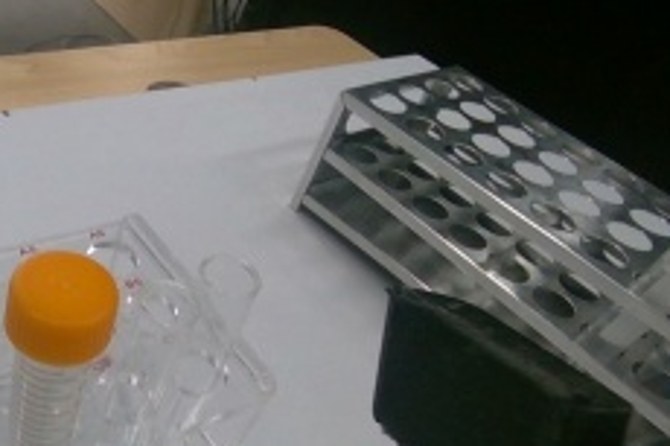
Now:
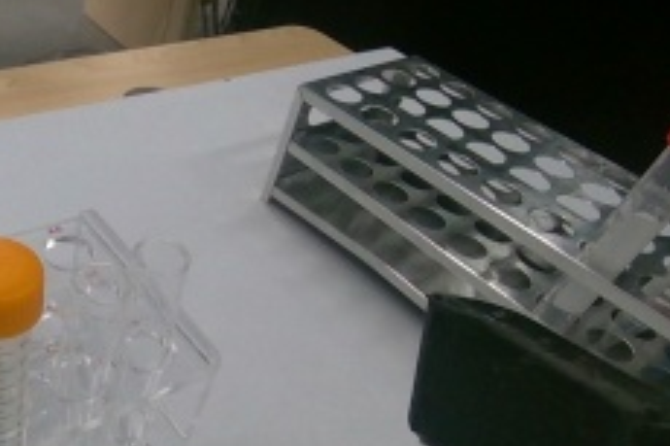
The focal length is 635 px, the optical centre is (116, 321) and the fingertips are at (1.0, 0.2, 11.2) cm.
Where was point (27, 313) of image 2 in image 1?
[99, 339]
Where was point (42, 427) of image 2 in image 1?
out of view
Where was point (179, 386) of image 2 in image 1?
[229, 412]
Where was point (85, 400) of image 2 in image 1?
[128, 422]
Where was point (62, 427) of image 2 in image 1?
out of view
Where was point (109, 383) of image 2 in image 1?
[154, 404]
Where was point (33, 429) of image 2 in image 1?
out of view
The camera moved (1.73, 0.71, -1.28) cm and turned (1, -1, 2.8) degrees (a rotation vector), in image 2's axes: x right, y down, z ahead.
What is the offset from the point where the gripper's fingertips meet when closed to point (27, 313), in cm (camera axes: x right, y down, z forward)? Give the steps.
Match in image 1: (99, 339)
Lens distortion: small
Without the rotation = (99, 339) rotated by (-1, 1, -2.8) degrees = (111, 351)
Disparity in x = 111 - 27 = 84 px
Pixels from centre = 111 - 116 = -5 px
Depth = (focal length * move right - pixels from centre * move ahead) / disparity = (635 * 1.73 - (-5) * (-1.28)) / 84 = (1098.55 - 6.4) / 84 = 1092.15 / 84 = 13.0 cm
Right of the camera = (x - centre x) * depth / focal length = (27 - 116) * 13.0 / 635 = -1.8 cm
Down from the camera = (y - centre y) * depth / focal length = (313 - 321) * 13.0 / 635 = -0.2 cm
Offset = (right, down, depth) - fingertips = (-1.8, -0.2, 13.0) - (1.0, 0.2, 11.2) = (-2.8, -0.4, 1.8) cm
Between the fingers? no
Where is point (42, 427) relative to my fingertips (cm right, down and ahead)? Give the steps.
Match in image 1: out of view, so can't triangulate
Estimated depth: about 16.8 cm
Right of the camera = (x - centre x) * depth / focal length = (42 - 116) * 16.8 / 635 = -2.0 cm
Down from the camera = (y - centre y) * depth / focal length = (427 - 321) * 16.8 / 635 = 2.8 cm
Offset = (right, down, depth) - fingertips = (-2.0, 2.8, 16.8) - (1.0, 0.2, 11.2) = (-3.0, 2.6, 5.6) cm
Between the fingers? no
